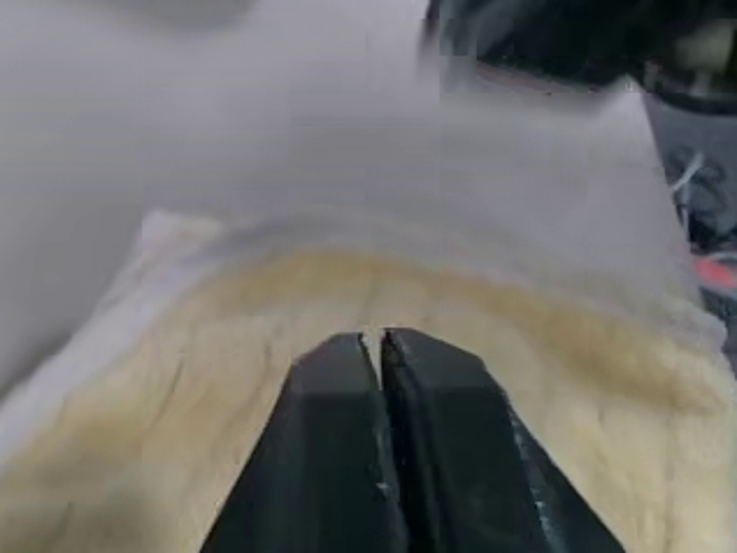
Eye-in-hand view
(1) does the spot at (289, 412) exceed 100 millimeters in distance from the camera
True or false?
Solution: False
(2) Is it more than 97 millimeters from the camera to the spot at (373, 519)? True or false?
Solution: False
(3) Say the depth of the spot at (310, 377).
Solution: 83 millimeters
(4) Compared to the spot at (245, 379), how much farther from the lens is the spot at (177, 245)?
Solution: 31 millimeters
